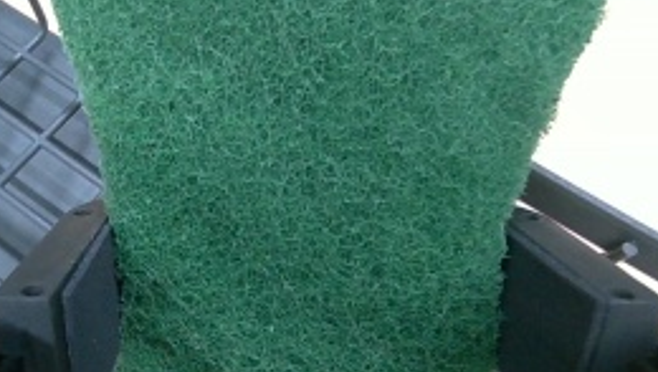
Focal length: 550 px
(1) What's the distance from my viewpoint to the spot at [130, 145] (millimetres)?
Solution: approximately 77 mm
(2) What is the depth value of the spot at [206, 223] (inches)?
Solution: approximately 3.1 in
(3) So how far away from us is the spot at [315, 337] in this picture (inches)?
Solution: approximately 3.2 in
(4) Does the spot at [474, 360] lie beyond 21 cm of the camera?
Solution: no
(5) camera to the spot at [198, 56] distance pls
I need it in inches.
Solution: approximately 3.0 in
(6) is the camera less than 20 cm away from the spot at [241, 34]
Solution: yes
